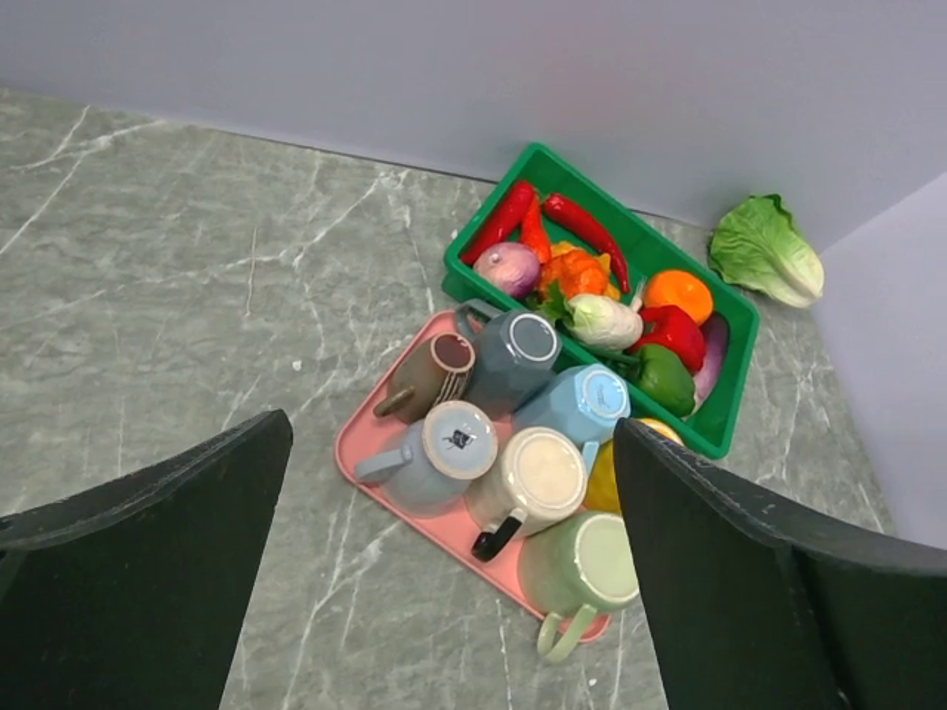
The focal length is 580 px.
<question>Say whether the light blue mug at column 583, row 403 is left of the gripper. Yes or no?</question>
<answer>no</answer>
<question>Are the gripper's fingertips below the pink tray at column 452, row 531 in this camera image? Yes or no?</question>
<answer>No.</answer>
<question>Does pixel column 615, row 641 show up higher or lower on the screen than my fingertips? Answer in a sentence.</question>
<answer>Pixel column 615, row 641 is lower in the camera image.</answer>
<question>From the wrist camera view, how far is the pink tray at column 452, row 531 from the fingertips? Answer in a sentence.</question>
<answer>The separation between the fingertips and the pink tray at column 452, row 531 measures 40.6 cm.</answer>
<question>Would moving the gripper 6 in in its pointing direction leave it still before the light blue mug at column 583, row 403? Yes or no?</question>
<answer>yes</answer>
